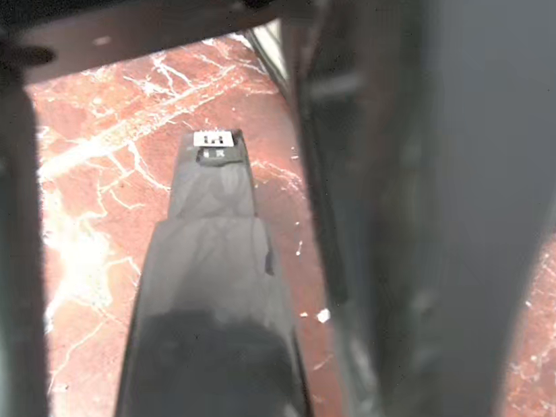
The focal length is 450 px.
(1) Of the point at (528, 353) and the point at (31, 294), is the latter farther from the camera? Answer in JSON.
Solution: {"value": false}
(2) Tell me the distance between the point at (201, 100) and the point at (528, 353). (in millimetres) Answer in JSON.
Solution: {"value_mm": 176}
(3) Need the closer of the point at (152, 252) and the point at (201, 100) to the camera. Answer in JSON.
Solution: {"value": "point at (152, 252)"}
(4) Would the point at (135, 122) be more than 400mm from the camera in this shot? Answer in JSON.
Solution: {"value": false}
